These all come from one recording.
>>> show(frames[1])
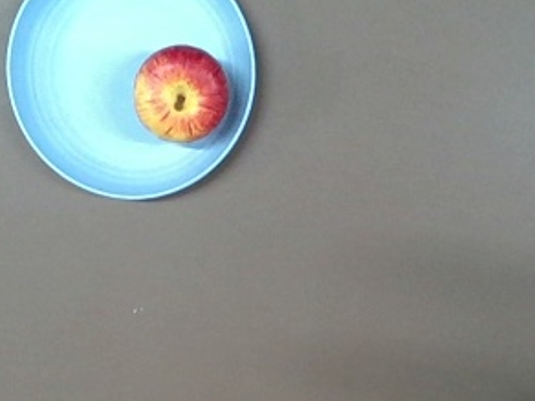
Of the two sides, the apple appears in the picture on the left.
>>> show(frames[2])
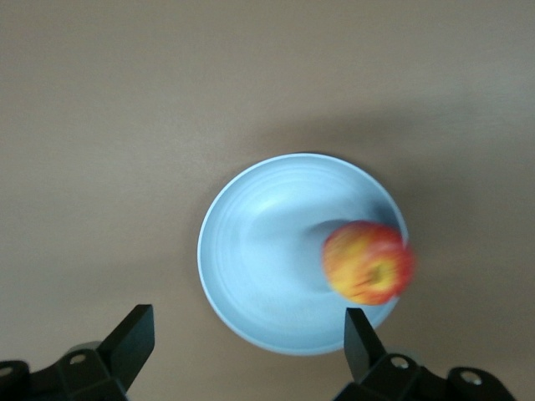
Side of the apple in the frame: right.
